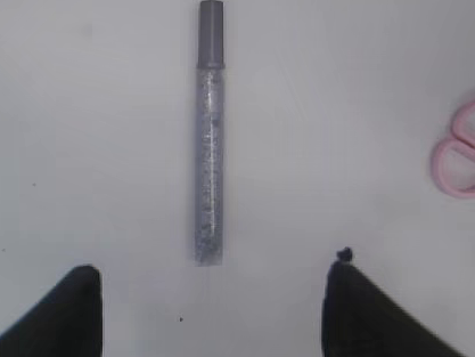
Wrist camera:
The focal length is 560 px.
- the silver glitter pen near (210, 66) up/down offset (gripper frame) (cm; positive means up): 2.0
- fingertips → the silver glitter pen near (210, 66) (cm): 16.7
